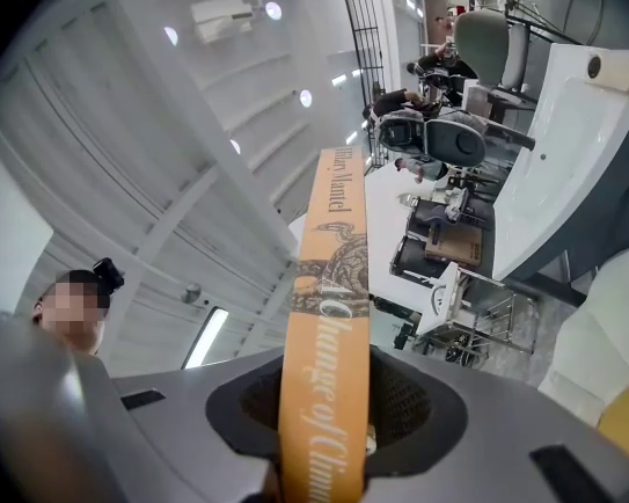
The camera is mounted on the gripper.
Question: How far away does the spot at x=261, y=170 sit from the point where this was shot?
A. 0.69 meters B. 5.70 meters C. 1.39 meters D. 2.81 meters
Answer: B. 5.70 meters

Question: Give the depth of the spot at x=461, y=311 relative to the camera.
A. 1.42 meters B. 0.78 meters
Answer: A. 1.42 meters

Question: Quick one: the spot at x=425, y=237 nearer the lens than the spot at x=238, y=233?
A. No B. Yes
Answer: A. No

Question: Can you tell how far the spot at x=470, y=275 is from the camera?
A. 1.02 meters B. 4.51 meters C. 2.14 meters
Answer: A. 1.02 meters

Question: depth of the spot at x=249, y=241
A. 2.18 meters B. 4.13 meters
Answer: A. 2.18 meters

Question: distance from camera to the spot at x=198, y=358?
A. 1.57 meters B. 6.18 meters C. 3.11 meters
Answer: A. 1.57 meters

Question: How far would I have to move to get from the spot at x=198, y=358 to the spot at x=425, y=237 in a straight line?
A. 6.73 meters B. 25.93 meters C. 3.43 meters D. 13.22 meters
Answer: C. 3.43 meters

